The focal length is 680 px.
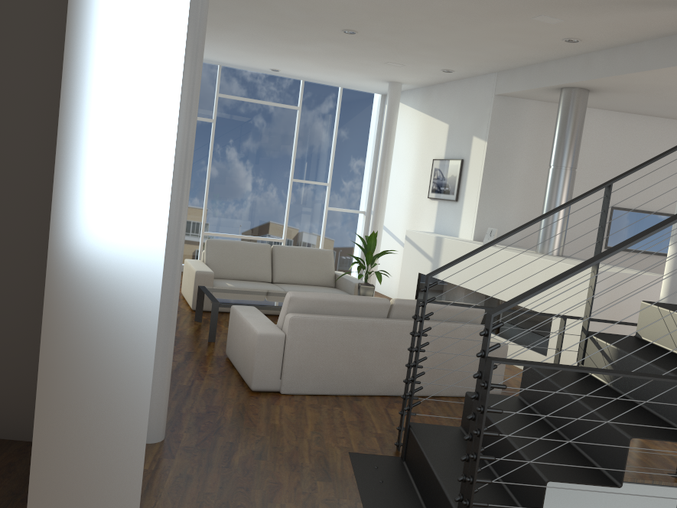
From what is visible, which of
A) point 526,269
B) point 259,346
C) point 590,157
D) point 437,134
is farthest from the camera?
point 437,134

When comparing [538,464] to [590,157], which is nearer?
[538,464]

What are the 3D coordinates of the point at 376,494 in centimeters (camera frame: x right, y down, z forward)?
(15, 94, 264)

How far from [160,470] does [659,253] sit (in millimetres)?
5550

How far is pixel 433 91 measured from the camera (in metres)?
7.36

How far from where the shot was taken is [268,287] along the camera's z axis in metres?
5.97

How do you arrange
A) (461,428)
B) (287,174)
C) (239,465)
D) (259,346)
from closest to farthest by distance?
(239,465) < (461,428) < (259,346) < (287,174)

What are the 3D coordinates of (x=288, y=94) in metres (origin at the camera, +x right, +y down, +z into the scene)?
(-0.60, -1.91, 8.11)

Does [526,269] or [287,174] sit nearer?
[526,269]

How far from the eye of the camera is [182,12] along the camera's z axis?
0.80m

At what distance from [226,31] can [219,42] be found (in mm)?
527

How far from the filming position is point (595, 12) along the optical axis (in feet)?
13.6

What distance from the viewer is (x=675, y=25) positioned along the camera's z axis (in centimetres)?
423

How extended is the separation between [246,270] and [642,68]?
362 centimetres

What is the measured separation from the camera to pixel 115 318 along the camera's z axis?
32.3 inches

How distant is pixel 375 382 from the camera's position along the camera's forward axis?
3.92 m

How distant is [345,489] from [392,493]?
0.61 feet

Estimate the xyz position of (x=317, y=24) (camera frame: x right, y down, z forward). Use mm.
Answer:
(-166, -1776, 5256)

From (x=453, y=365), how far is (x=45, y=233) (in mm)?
2467

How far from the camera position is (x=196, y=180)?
25.7 feet

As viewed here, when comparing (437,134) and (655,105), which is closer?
(655,105)

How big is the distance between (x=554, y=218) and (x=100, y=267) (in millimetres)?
5199

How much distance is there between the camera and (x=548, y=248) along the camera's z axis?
5604 millimetres
